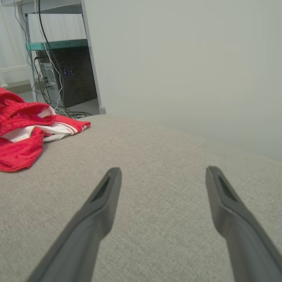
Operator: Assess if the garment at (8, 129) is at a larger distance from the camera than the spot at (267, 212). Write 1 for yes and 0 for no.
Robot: 1
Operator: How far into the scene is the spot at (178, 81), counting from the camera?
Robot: Approximately 73.4cm.
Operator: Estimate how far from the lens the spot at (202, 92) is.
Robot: Approximately 68.1cm.
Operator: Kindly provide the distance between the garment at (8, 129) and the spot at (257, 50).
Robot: Approximately 59.8cm.
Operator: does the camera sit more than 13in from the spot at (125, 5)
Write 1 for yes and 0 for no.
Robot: 1
